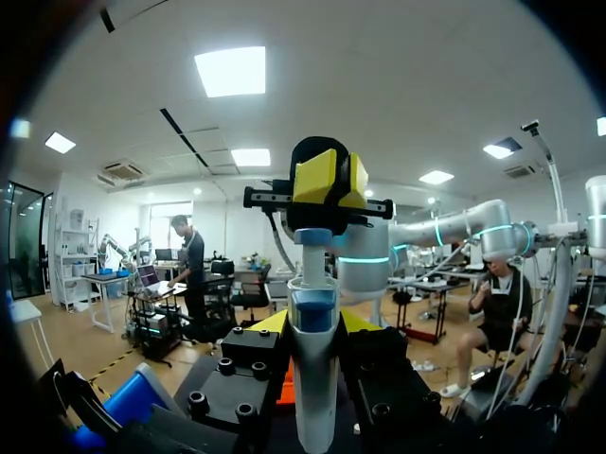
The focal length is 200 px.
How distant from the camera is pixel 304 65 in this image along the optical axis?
4.017 feet

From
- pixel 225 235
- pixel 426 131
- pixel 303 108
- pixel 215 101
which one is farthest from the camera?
pixel 225 235

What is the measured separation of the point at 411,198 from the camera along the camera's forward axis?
5316 mm

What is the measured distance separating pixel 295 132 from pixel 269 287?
6.388 feet

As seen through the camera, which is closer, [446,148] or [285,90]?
[285,90]

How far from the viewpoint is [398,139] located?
2.440 meters

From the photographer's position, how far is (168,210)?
474.6 centimetres

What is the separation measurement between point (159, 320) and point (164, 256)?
3.604 m

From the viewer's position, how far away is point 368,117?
2.004 metres

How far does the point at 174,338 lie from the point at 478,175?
619.0 centimetres

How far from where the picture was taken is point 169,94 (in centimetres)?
118.3

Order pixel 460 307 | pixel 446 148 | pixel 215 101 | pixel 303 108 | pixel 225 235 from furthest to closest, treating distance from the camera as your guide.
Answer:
pixel 225 235, pixel 460 307, pixel 446 148, pixel 303 108, pixel 215 101

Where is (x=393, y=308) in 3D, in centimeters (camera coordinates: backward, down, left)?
(-349.2, 139.3, -155.4)

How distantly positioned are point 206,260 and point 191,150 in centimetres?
249.9

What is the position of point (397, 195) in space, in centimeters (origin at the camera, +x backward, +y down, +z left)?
(-506.1, -112.9, -229.4)

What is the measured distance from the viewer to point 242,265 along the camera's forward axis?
4193mm

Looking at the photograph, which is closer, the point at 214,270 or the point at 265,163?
the point at 214,270

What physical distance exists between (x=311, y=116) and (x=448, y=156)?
2409 mm

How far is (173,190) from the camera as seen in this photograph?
3.774 meters

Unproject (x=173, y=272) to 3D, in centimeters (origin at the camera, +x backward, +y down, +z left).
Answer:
(-417.6, 92.1, 353.9)

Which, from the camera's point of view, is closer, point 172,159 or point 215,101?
point 215,101

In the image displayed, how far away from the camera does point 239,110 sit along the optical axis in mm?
1758

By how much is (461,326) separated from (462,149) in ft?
8.932
